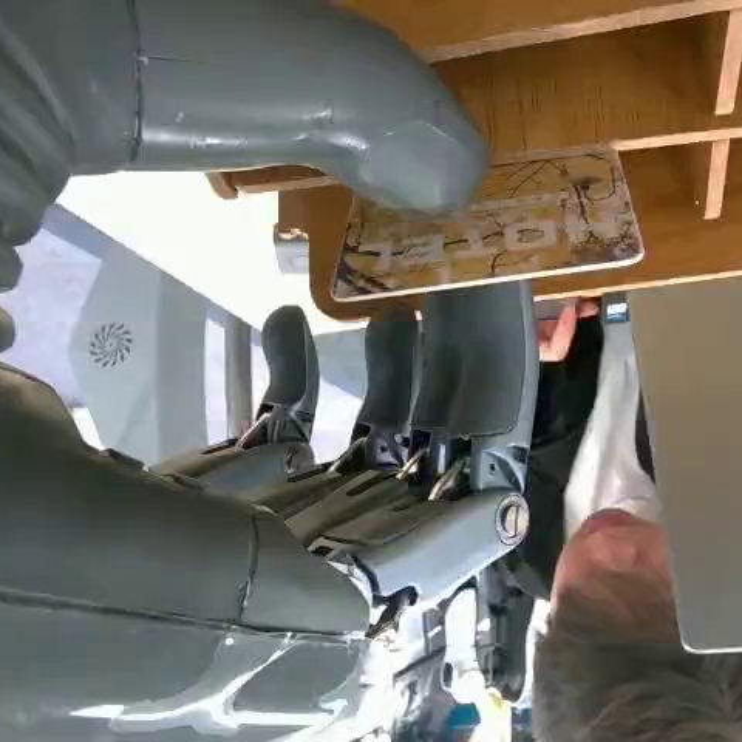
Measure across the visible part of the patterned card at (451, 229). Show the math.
Actual span ≈ 5.6 cm
Endpoints: (344, 244), (632, 206)
Apparent span = √((632 − 344)² + (244 − 206)²) = 290 px
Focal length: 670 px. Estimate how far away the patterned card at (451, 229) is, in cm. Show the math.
Depth = focal length × actual span ÷ apparent span = 670 × 5.6 ÷ 290 = 12.9 cm
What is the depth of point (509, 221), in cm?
12.6
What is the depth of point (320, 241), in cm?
16.8
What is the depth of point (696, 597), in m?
0.292
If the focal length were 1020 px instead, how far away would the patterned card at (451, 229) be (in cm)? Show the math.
Depth = focal length × actual span ÷ apparent span = 1020 × 5.6 ÷ 290 = 19.7 cm
